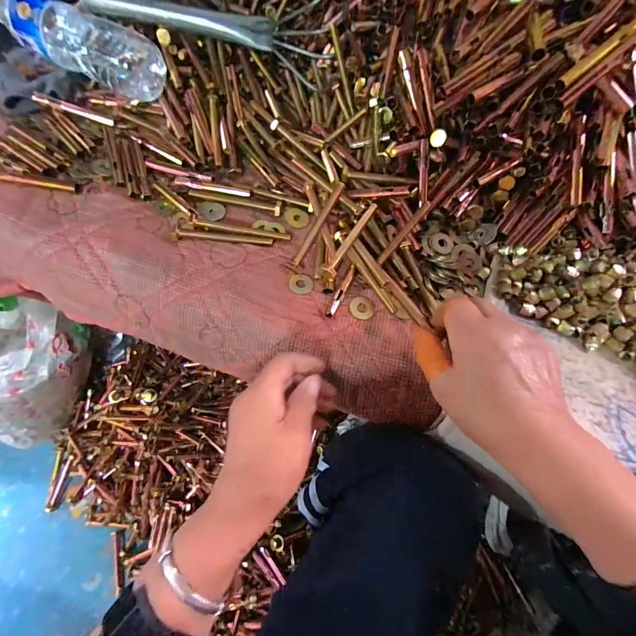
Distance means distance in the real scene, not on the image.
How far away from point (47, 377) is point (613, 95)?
0.88m

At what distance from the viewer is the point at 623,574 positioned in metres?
0.17

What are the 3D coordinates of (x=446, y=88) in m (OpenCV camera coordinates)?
(0.123, -0.219, 0.311)

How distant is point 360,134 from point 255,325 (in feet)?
0.89

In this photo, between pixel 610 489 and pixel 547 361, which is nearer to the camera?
pixel 610 489

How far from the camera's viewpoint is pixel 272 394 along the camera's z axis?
234mm

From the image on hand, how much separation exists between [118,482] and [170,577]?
0.55 metres

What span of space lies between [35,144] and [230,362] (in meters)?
0.34

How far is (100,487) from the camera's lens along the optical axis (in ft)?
2.04

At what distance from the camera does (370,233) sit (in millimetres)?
357

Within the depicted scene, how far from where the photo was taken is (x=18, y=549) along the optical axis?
2.030ft

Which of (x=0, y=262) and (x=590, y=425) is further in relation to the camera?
(x=0, y=262)

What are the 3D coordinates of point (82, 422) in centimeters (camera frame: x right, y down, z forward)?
(-49.9, 22.2, 68.8)

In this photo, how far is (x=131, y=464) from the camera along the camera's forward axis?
638mm

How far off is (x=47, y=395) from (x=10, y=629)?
40.8 cm

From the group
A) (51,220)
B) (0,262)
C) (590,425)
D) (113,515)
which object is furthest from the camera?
(113,515)

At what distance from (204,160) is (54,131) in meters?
0.17

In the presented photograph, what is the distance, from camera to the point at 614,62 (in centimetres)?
27.7

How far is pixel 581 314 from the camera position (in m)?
0.30

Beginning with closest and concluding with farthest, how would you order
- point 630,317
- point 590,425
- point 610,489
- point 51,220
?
1. point 610,489
2. point 590,425
3. point 630,317
4. point 51,220

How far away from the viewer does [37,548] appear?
62.4cm

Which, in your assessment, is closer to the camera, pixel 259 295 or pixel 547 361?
pixel 547 361

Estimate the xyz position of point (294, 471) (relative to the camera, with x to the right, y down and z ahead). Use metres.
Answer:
(-0.016, 0.105, 0.222)
